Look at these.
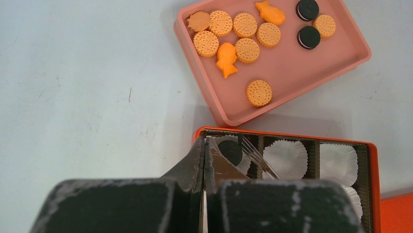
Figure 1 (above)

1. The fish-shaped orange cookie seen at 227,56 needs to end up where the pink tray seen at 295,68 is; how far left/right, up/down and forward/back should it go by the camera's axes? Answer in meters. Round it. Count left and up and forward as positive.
-0.14, -0.01, 0.04
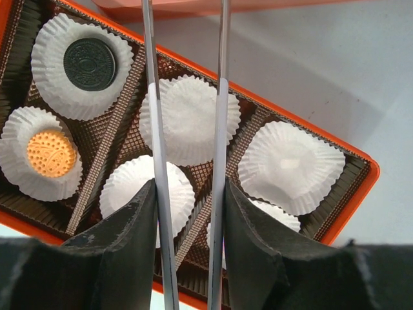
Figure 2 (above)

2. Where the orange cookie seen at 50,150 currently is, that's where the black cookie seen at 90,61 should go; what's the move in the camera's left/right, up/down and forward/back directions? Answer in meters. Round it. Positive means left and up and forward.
0.05, -0.08, 0.02
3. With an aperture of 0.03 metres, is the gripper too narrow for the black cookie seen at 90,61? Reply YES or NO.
YES
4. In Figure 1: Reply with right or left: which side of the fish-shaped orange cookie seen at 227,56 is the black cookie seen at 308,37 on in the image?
right
